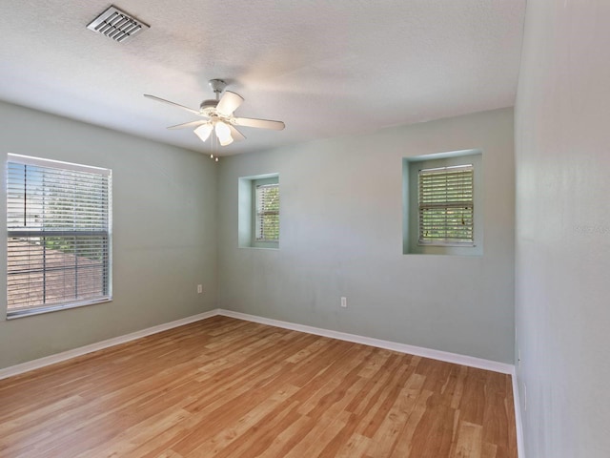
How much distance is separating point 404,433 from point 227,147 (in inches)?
154

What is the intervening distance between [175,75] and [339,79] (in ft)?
4.13

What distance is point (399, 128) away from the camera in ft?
11.7

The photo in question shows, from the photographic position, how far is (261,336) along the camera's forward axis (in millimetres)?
4066

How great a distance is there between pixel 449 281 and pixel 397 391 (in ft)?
4.14

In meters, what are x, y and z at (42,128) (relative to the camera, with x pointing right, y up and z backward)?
(-2.61, 1.00, -3.16)

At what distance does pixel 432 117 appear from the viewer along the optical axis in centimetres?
331

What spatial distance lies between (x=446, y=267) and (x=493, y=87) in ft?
5.63

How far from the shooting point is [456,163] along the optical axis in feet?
11.5

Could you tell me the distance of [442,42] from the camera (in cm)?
200

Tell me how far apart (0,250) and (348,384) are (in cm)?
338

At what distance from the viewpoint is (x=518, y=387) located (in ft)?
7.94

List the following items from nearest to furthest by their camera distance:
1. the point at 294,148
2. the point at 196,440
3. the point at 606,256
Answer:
the point at 606,256
the point at 196,440
the point at 294,148

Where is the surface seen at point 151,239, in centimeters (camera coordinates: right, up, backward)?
(-202, -14, -416)

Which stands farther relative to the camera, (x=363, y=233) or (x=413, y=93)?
(x=363, y=233)

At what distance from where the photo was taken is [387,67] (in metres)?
2.29

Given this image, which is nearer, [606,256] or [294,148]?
[606,256]

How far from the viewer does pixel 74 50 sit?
2086 millimetres

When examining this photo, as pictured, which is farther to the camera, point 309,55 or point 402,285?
point 402,285

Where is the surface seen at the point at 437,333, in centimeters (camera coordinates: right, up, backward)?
(140, -110, -335)

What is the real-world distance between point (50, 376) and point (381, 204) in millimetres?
3718

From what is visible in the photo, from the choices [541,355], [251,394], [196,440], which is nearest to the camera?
[541,355]

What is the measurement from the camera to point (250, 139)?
414 centimetres
